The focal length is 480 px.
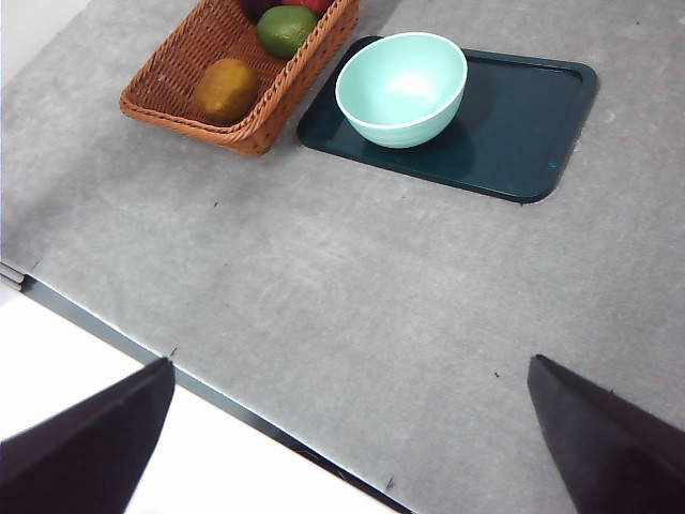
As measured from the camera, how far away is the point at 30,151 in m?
0.626

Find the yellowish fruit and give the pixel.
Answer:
(226,90)

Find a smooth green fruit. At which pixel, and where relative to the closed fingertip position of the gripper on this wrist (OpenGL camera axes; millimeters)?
[285,29], offset (-72, 273, -398)

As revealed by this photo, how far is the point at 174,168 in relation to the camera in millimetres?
541

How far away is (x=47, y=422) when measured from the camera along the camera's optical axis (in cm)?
9.0

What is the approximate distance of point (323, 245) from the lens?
0.441 meters

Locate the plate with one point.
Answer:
(515, 118)

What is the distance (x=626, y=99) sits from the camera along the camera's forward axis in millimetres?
435

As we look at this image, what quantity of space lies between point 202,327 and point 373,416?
0.572 feet

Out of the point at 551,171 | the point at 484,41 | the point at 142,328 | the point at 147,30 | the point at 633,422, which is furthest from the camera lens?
the point at 147,30

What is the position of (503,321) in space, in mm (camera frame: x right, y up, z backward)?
(116, -50, -367)

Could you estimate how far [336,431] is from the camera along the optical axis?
0.358 m

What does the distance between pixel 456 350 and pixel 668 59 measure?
1.114 ft

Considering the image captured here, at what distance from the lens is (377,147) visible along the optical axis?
0.479 meters

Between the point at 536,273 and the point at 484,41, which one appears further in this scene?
the point at 484,41

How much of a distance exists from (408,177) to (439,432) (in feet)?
0.755

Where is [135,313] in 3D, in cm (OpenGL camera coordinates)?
(-20.4, -5.4, -45.7)

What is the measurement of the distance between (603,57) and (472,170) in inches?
6.96

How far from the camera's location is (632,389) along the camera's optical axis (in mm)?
324
